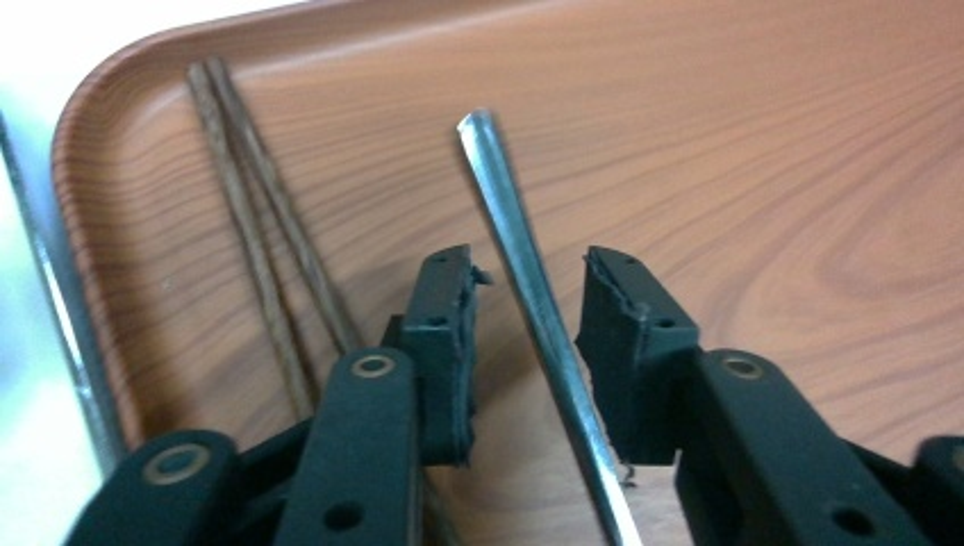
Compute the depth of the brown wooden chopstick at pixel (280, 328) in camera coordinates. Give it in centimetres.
Approx. 11.1 cm

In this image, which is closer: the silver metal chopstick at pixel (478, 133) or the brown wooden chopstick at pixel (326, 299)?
The brown wooden chopstick

